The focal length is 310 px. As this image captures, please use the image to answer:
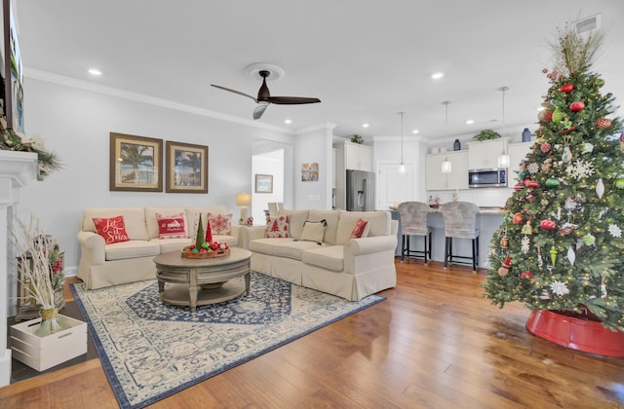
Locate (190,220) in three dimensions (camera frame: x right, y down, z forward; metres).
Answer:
(-1.91, 0.25, 4.85)

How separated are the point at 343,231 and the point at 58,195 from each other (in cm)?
373

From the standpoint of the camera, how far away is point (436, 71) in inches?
149

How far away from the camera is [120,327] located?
246 centimetres

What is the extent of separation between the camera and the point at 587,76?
2189 millimetres

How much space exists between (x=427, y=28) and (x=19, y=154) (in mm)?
3184

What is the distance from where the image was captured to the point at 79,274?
3.89 meters

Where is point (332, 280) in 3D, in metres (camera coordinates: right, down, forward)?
(0.22, 0.82, 3.30)

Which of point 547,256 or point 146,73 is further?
point 146,73

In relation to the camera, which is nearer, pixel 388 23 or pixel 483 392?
pixel 483 392

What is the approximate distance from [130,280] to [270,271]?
1.70 m

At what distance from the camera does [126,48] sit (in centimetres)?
323

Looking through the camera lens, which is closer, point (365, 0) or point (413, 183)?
point (365, 0)

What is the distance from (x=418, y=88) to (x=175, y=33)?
3.16 m

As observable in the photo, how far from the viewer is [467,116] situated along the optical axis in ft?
18.8

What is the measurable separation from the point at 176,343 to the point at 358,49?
3.18 metres

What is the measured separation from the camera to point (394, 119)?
602 centimetres

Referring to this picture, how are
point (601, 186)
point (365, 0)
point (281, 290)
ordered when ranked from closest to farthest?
point (601, 186), point (365, 0), point (281, 290)

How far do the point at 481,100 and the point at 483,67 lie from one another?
1362 millimetres

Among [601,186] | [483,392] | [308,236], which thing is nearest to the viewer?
[483,392]

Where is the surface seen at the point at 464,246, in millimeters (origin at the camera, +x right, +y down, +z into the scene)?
(2427, 675, 4902)

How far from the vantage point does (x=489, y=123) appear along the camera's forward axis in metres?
6.19

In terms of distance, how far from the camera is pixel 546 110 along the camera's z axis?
232 cm
